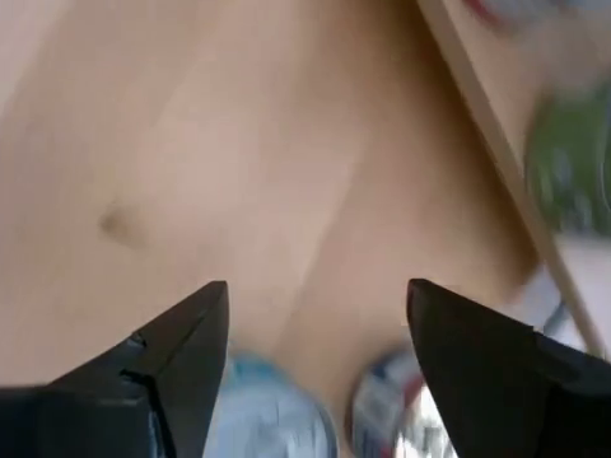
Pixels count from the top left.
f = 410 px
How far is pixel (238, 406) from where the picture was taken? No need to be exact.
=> It's about 6in away.
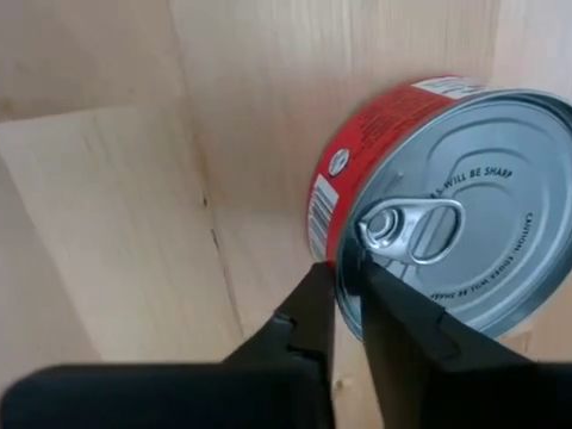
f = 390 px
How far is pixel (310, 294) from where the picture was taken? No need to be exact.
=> It's about 3in away.
